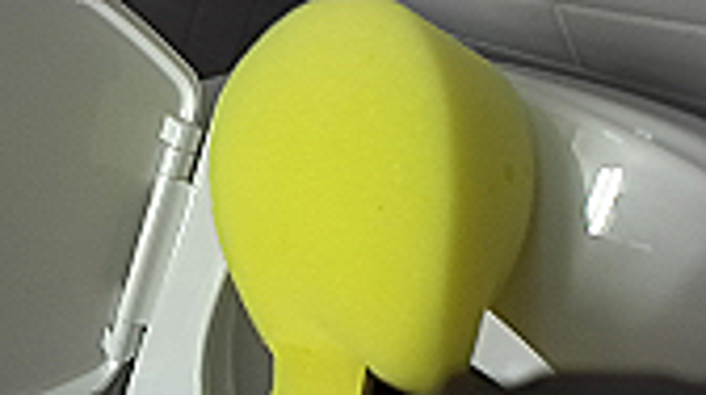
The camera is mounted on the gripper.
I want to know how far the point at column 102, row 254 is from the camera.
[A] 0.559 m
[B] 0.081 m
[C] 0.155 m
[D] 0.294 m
D
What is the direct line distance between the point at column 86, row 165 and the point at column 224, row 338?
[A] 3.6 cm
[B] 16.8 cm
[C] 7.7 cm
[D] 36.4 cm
B
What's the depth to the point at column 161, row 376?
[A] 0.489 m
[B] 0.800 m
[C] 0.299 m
C
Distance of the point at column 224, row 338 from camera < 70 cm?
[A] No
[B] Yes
B
